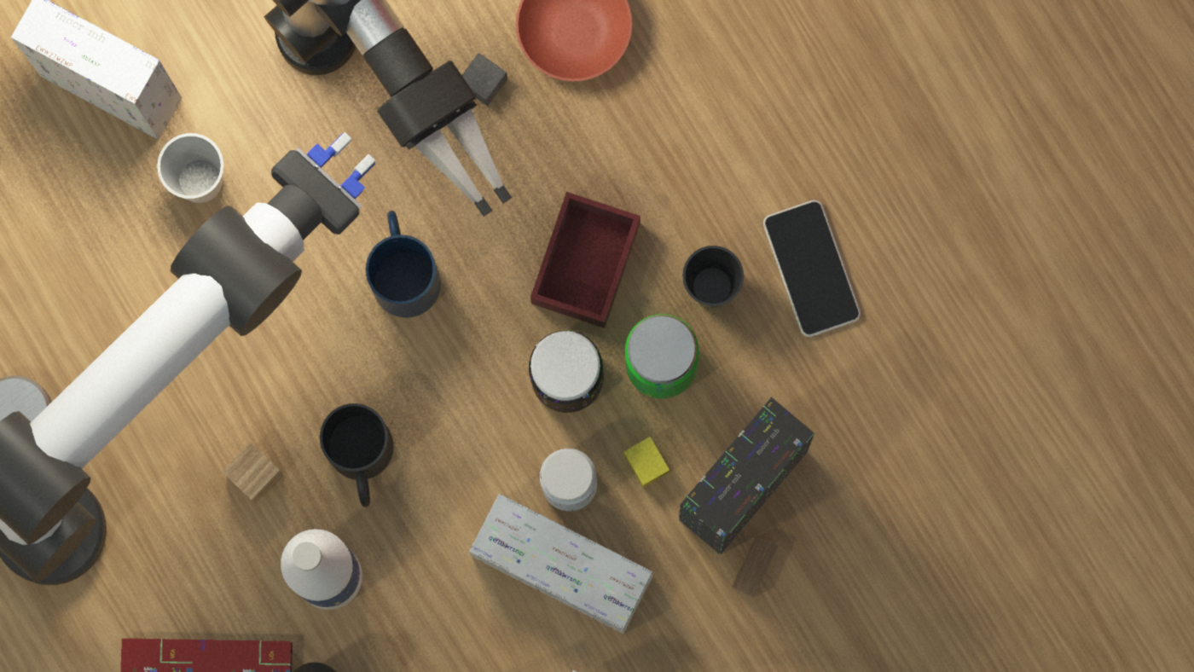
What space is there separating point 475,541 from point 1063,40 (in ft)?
2.948

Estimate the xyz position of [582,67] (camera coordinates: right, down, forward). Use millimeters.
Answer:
(-17, -310, 4631)

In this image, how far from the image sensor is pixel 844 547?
456.6 centimetres

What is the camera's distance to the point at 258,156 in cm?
463.5

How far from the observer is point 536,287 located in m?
4.557

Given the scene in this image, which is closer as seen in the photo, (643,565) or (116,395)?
(116,395)

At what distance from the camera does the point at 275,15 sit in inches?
178.02

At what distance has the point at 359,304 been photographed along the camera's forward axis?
15.127ft

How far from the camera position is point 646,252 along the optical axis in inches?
181.66

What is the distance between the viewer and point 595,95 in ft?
15.221

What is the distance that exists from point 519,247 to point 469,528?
329 mm

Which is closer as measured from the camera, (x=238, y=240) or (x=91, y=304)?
(x=238, y=240)

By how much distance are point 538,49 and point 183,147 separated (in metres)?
0.425

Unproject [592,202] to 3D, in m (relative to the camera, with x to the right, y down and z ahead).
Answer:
(-0.005, -0.152, 4.570)

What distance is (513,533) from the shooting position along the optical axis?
4.500 m

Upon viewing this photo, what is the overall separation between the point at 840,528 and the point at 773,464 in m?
0.223
